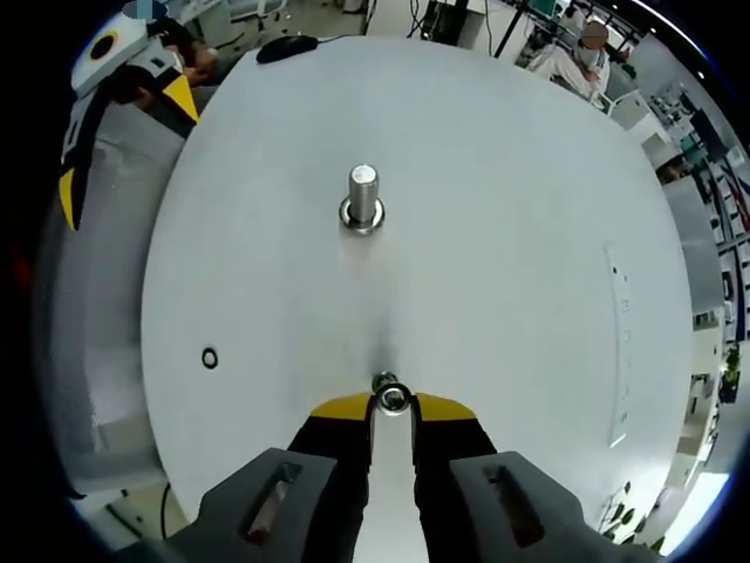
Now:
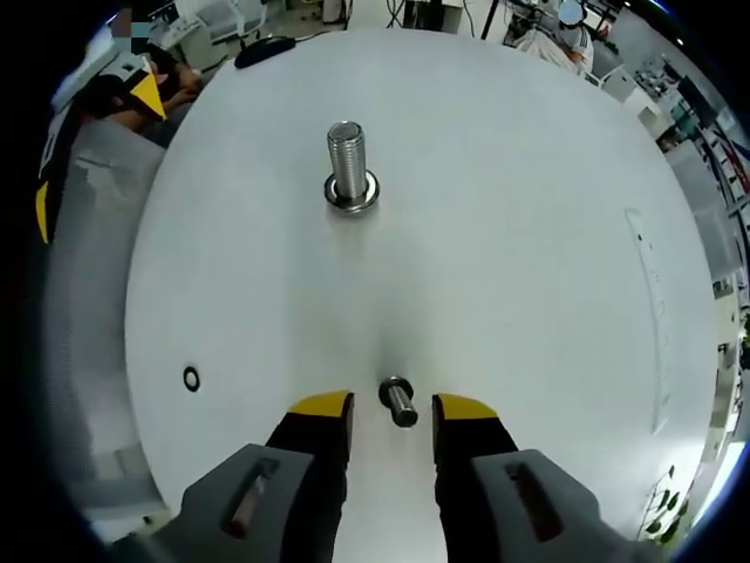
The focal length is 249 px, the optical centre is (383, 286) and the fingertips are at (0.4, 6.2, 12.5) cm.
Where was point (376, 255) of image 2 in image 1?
[378, 270]
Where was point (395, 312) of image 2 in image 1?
[389, 322]
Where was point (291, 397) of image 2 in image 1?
[302, 391]
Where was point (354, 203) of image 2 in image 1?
[363, 226]
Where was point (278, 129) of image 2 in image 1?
[297, 137]
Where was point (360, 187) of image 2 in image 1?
[369, 214]
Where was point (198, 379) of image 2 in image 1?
[216, 359]
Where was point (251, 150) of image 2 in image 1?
[271, 155]
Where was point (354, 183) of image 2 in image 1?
[365, 211]
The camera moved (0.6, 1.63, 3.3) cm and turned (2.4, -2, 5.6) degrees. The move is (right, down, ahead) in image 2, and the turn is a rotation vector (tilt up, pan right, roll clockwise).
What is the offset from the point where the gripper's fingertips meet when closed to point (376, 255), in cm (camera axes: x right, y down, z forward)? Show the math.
In image 1: (378, 270)
Lens distortion: small
Without the rotation = (378, 270) rotated by (-2.4, 2, -5.6) degrees = (386, 281)
Shift in y = 281 - 255 = 26 px
Pixels from centre = 281 - 286 = -5 px
Depth = (focal length * move down - pixels from centre * move ahead) / shift = (249 * 1.63 - (-5) * 3.3) / 26 = (405.87 - (-16.5)) / 26 = 422.37 / 26 = 16.2 cm
Right of the camera = (x - centre x) * depth / focal length = (376 - 383) * 16.2 / 249 = -0.5 cm
Down from the camera = (y - centre y) * depth / focal length = (255 - 286) * 16.2 / 249 = -2.0 cm
Offset = (right, down, depth) - fingertips = (-0.5, -2.0, 16.2) - (0.4, 6.2, 12.5) = (-0.9, -8.2, 3.7) cm
Between the fingers? no
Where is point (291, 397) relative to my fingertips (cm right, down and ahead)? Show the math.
In image 1: (302, 391)
Lens distortion: too large to triangulate
Estimated depth ~ 13.3 cm
Right of the camera ~ -5.6 cm
Down from the camera ~ 6.7 cm
Offset = (right, down, depth) - fingertips = (-5.6, 6.7, 13.3) - (0.4, 6.2, 12.5) = (-6.0, 0.5, 0.8) cm
Between the fingers? no
